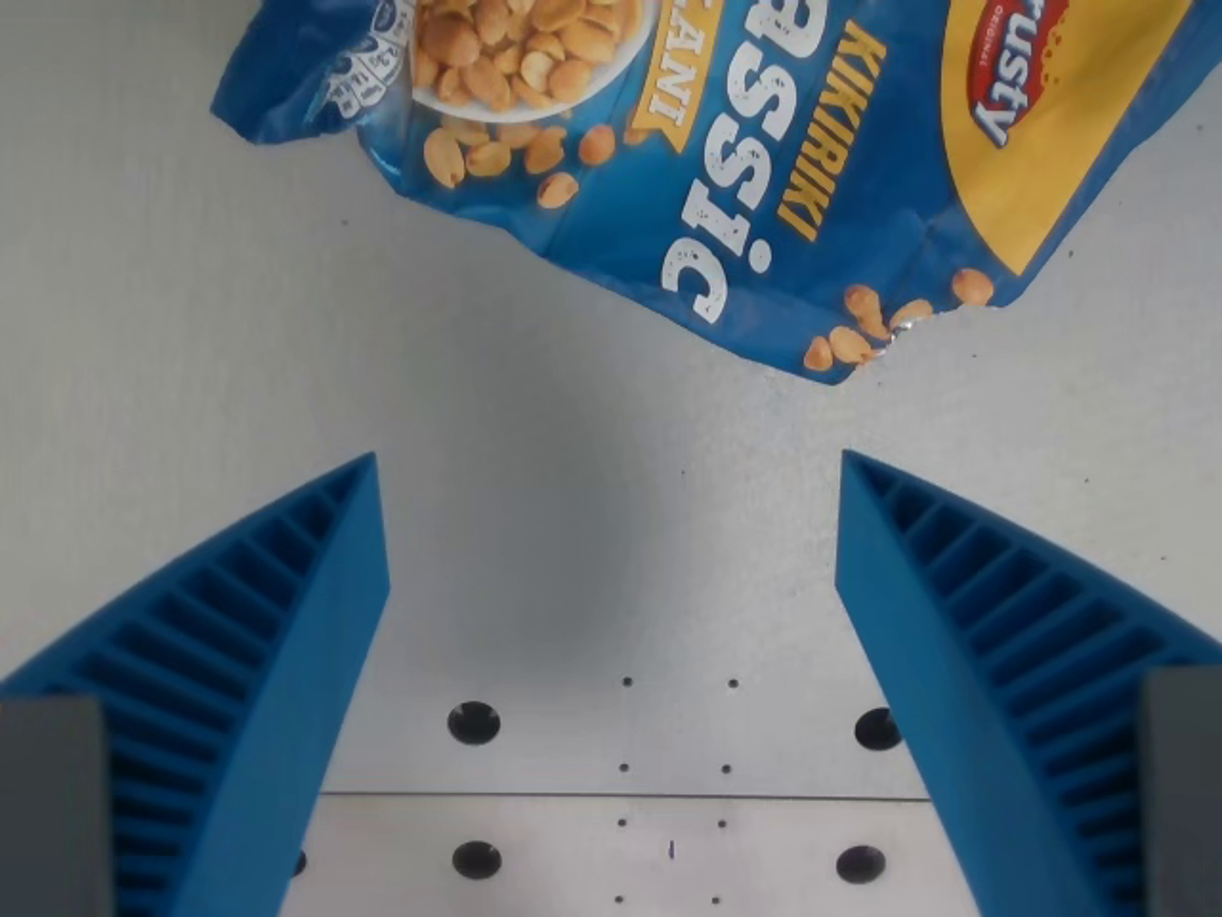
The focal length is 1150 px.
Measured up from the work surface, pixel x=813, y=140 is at 2cm.
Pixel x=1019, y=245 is 4cm above the work surface.
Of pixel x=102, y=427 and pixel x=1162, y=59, pixel x=1162, y=59 is higher.
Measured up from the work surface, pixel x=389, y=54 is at 4cm.
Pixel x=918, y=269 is 3cm above the work surface.
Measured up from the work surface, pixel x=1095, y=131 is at 4cm.
